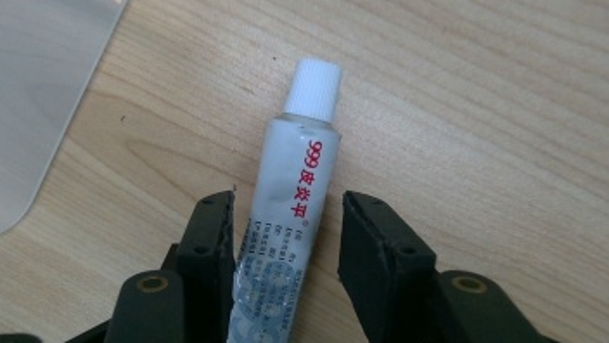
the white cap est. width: 1.3 centimetres
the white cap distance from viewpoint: 11.0 centimetres
